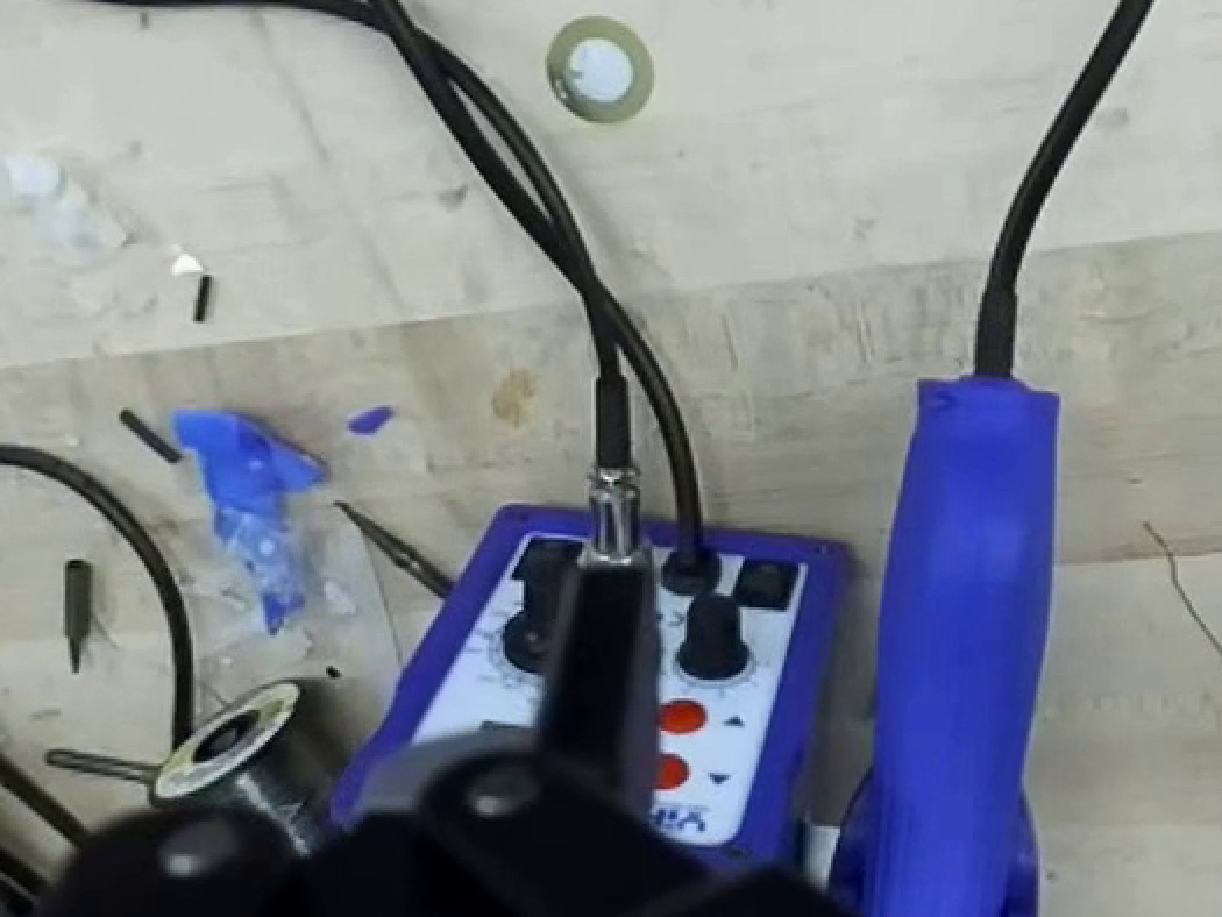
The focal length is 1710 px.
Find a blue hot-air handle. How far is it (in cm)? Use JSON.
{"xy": [962, 634], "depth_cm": 37.2}
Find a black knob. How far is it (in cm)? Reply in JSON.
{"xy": [713, 652], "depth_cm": 41.5}
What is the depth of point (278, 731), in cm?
50.9
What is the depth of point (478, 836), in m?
0.11
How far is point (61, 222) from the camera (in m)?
0.46
